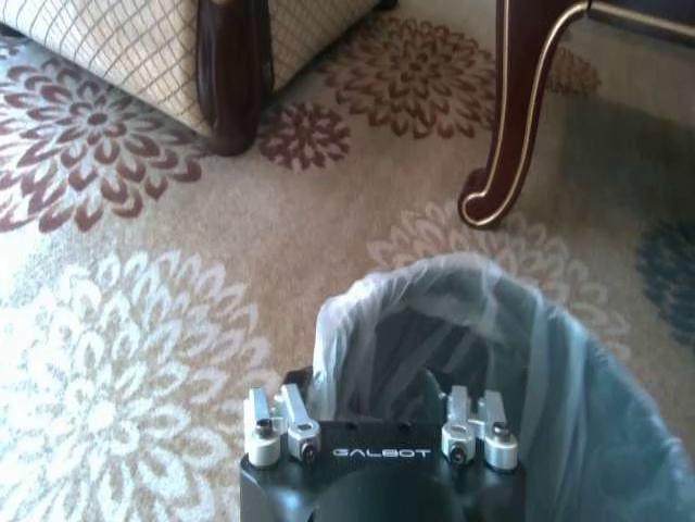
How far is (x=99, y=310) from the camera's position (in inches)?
22.37

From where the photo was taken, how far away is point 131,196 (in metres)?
0.71

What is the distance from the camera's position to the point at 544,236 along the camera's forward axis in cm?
74.9

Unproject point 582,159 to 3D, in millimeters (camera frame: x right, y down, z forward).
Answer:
(608, -205, 929)

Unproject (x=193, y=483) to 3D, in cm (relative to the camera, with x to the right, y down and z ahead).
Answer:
(-20.4, 21.2, 45.3)

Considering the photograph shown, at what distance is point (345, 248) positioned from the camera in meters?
0.69

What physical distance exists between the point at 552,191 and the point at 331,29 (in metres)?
0.64

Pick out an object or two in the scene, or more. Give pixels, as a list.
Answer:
- lined round black trash bin (478, 360)

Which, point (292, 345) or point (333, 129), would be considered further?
point (333, 129)

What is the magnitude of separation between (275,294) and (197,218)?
21.5 cm

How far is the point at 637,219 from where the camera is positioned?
80.1 cm

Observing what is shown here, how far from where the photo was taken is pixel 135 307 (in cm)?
57.9

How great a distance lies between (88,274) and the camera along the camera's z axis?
603 millimetres

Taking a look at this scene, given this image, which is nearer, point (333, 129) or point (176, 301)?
point (176, 301)

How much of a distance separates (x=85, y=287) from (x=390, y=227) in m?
0.55

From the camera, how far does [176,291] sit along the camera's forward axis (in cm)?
60.3

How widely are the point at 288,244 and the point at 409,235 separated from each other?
9.66 inches

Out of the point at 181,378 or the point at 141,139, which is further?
the point at 141,139
